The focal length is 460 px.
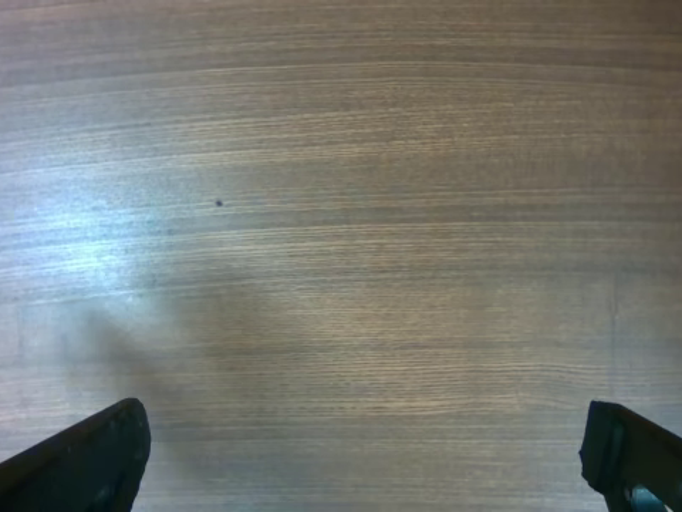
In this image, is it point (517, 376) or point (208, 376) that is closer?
point (517, 376)

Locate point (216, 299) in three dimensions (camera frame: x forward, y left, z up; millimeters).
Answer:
(382, 100, -35)

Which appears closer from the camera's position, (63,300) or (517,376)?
(517,376)

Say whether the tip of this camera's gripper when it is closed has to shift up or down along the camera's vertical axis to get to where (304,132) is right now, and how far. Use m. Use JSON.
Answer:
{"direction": "up", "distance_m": 0.135}

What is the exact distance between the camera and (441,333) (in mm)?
362

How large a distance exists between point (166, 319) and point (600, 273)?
0.35m

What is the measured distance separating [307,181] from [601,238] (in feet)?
0.79

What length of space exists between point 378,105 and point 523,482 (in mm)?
322

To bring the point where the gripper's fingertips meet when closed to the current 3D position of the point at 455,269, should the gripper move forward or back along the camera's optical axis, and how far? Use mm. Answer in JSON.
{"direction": "forward", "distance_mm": 268}

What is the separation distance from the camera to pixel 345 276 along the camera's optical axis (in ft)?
1.22

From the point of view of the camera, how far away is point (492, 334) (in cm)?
35.8

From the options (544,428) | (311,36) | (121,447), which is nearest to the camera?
(121,447)

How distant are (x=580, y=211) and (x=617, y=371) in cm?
13.0

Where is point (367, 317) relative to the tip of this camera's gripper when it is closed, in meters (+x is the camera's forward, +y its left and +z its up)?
(0.274, -0.015, -0.015)

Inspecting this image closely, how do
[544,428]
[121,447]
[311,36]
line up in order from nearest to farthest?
[121,447] < [544,428] < [311,36]

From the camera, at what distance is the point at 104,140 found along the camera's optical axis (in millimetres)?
396

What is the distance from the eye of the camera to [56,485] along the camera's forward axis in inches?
2.80

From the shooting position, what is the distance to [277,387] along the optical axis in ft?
1.23

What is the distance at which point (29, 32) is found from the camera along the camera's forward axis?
406mm

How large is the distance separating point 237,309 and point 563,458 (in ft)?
0.93

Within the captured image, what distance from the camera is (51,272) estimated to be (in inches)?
15.62

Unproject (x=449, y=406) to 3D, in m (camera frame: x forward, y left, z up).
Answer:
(0.359, -0.087, -0.119)

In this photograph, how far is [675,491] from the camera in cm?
6.7

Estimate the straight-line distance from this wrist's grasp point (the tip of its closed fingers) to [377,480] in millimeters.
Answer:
305

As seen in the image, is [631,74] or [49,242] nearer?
[631,74]

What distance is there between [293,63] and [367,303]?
8.10 inches

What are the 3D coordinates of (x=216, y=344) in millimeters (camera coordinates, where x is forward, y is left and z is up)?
(380, 99, -72)
